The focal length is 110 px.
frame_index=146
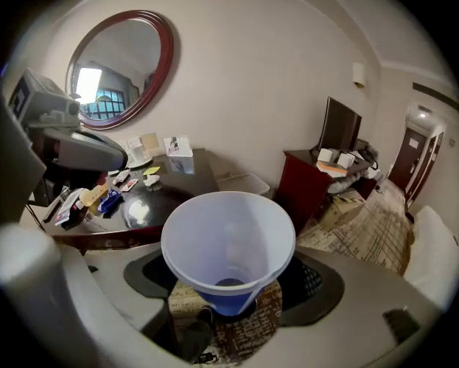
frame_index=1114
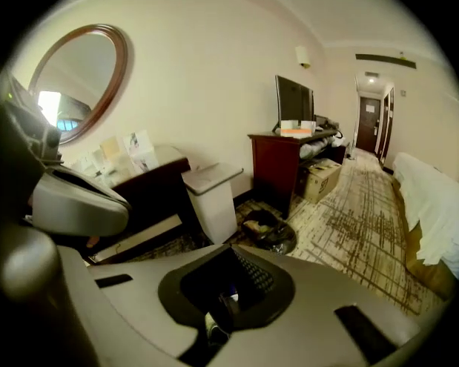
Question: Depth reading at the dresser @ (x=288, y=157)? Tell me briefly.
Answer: Roughly 691 millimetres from the viewpoint.

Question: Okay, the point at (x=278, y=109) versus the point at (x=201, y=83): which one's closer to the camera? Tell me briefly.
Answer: The point at (x=201, y=83), it seems.

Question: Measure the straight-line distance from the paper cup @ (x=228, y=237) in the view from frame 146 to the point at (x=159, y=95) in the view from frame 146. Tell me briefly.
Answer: Somewhere around 756 millimetres.

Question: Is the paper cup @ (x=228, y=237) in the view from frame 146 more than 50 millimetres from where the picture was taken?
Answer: yes

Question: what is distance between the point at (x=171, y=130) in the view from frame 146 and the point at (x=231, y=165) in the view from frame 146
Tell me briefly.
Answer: Looks like 466 millimetres.

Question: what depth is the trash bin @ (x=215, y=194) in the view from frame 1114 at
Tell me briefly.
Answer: Around 607 millimetres.

